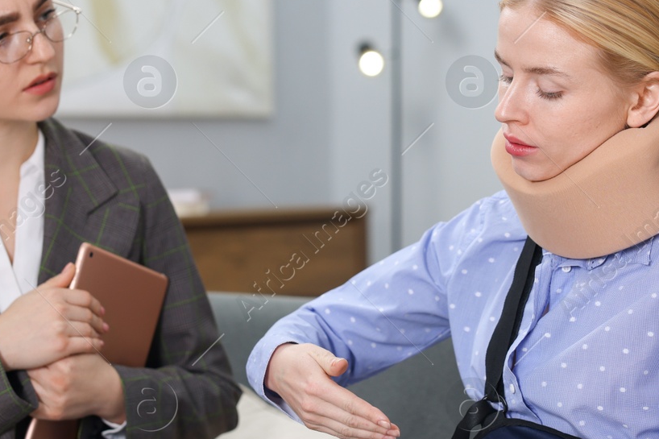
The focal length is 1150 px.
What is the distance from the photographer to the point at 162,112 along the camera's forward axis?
4426 millimetres

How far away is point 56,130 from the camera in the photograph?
1.71 metres

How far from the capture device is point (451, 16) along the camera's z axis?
469 centimetres

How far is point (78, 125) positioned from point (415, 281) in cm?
300

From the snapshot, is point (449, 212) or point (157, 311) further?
point (449, 212)

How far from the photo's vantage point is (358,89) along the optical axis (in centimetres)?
503

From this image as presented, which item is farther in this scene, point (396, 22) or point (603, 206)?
point (396, 22)

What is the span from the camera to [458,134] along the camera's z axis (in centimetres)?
470

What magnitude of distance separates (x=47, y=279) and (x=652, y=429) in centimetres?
84

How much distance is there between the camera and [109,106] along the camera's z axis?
167 inches

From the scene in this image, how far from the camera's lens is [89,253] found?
1.51 m

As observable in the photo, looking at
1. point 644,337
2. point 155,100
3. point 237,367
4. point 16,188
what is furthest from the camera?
point 155,100

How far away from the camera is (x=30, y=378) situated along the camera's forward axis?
1.49 m

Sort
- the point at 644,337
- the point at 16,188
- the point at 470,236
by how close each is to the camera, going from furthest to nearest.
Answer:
1. the point at 16,188
2. the point at 470,236
3. the point at 644,337

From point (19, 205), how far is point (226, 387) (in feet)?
1.30

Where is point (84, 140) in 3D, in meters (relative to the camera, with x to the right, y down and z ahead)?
(-0.37, -0.12, 1.73)

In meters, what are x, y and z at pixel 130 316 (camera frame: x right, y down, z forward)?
(-0.28, 0.14, 1.59)

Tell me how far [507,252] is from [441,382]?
56 cm

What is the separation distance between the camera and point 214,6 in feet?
15.0

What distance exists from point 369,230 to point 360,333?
3.55 meters

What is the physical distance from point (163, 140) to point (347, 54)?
3.33 ft

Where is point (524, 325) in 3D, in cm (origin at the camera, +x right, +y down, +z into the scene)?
(22, 12, 127)

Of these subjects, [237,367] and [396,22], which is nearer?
[237,367]
